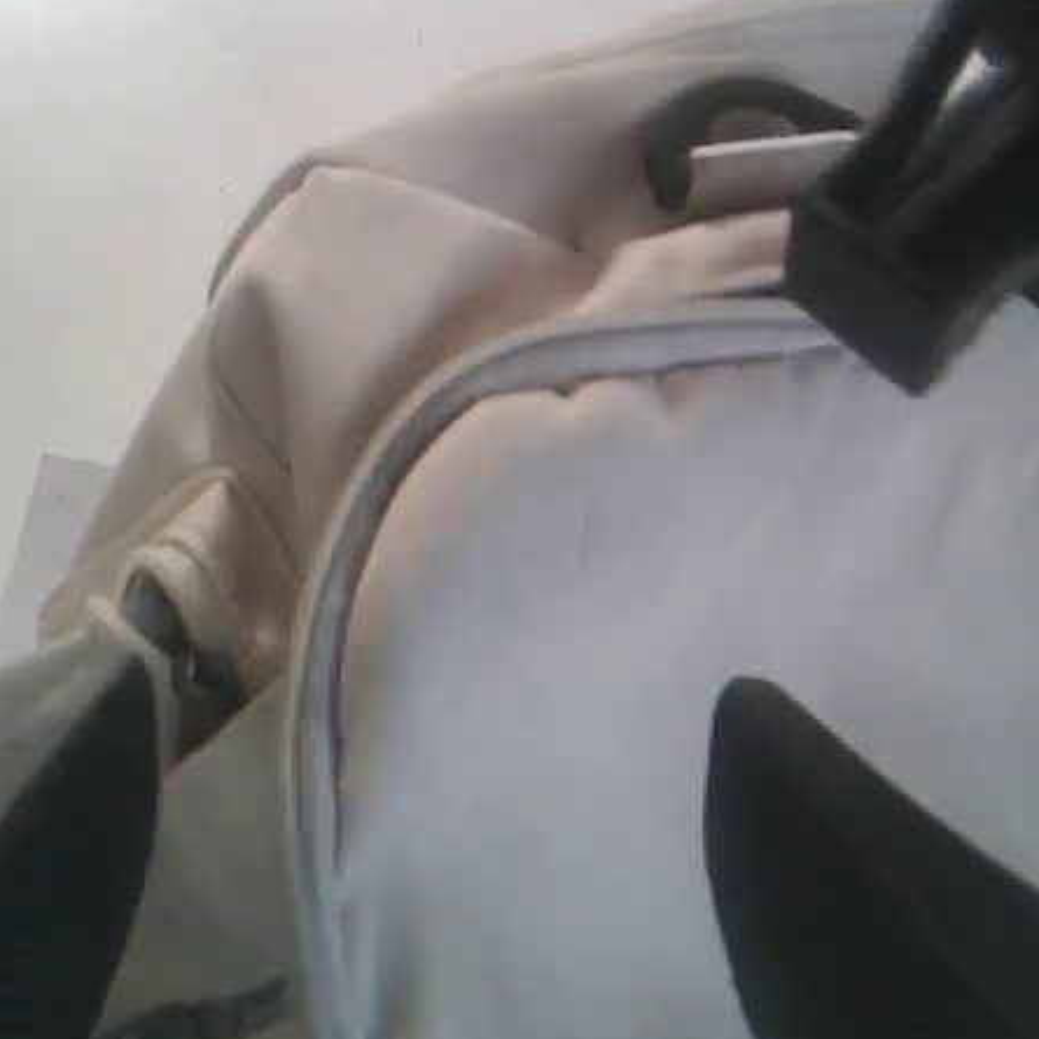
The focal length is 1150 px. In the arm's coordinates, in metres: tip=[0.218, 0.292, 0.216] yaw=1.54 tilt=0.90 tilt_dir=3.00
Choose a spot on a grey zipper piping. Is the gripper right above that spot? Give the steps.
Grey zipper piping: pixel (323, 612)
Spot straight below the gripper: (383, 843)
Gap right in the picture ≈ -0.011 m
Gap up in the picture ≈ 0.028 m
Picture right, in the arm's axes = (cos(yaw), sin(yaw)) = (cos(1.54), sin(1.54)) = (0.031, 1.000)
Picture up, in the arm's axes = (-sin(yaw), cos(yaw)) = (-1.000, 0.031)
Move = gap right × picture right + gap up × picture up = -0.011 × (0.031, 1.000) + 0.028 × (-1.000, 0.031) = (-0.028, -0.010) m
Goal = tip + move = (0.218, 0.292) + (-0.028, -0.010) = (0.190, 0.282) m
Distance to move = √((-0.028)² + (-0.010)²) = 0.030 m
Lined up (within 0.02 m)? 0.030 ≥ 0.02, so no
